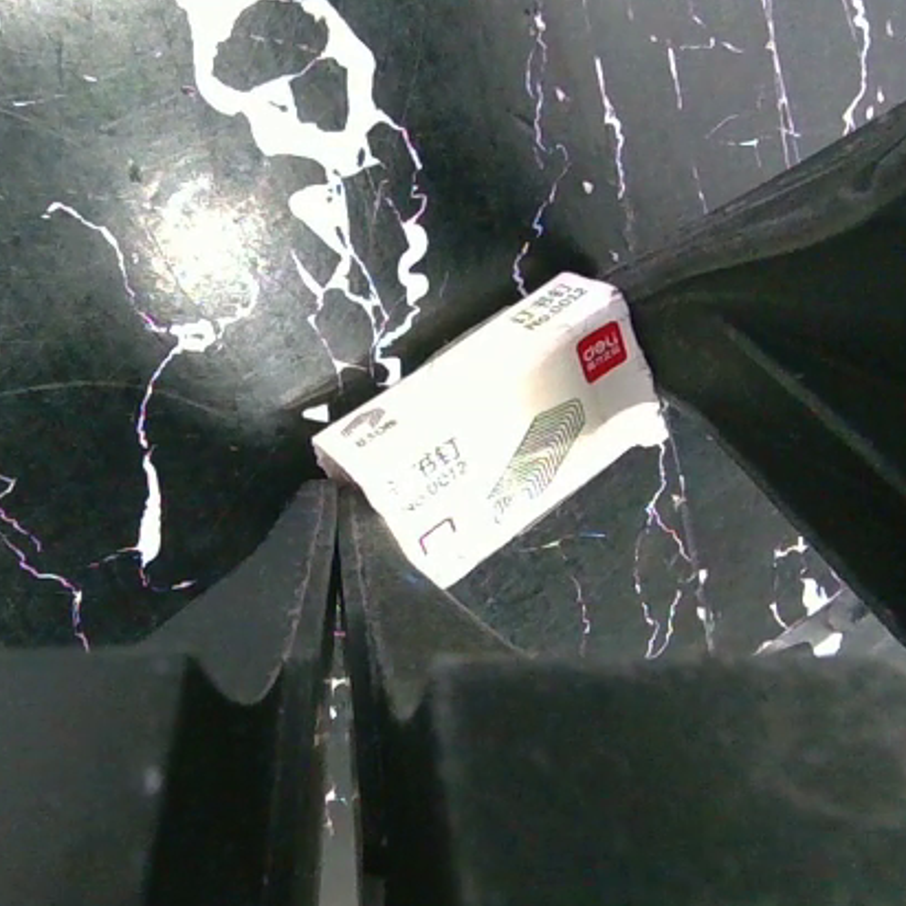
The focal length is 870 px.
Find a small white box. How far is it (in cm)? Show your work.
Position in the image: (462, 454)
Edge pixels: (448, 346), (555, 505)
Apparent size = sqrt((555 - 448)^2 + (505 - 346)^2) = 192 px
Real size: about 3.2 cm
Depth = focal length * real size / apparent size = 870 * 3.2 / 192 = 14.5 cm
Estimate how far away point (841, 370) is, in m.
0.109
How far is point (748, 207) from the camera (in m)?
0.118
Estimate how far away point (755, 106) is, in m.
0.160
